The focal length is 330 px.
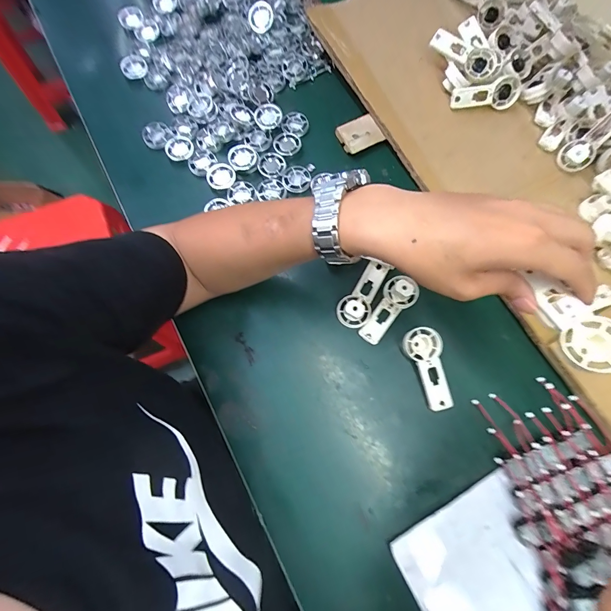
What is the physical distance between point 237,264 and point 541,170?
45.1cm

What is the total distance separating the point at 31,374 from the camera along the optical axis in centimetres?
19.8

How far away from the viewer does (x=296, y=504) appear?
14.08 inches

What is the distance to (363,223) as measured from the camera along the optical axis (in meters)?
0.235

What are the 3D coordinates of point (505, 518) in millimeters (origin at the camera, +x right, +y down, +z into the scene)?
(209, 223, 348)

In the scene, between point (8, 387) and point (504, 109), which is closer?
point (8, 387)

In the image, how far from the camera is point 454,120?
475mm

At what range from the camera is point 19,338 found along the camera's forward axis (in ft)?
0.653

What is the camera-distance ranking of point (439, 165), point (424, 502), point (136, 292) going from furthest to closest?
point (439, 165), point (424, 502), point (136, 292)

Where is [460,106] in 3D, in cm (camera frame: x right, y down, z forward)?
(22.0, -28.1, 47.1)

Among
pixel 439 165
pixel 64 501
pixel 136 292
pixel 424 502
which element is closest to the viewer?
pixel 64 501

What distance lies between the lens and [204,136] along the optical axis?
1.558 ft

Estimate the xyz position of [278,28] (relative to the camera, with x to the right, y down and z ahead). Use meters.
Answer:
(-0.042, -0.437, 0.525)

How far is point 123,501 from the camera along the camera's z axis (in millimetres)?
210

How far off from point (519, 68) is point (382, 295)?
1.291 feet

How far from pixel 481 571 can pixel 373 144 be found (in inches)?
20.57

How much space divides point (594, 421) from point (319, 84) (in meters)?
0.570

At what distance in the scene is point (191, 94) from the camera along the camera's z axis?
487 mm

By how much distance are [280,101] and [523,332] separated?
1.548 feet

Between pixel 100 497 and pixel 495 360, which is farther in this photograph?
pixel 495 360

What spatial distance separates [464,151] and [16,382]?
54.3 cm

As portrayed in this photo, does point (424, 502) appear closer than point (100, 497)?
No

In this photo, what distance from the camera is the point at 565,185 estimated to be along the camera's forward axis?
46.1 cm
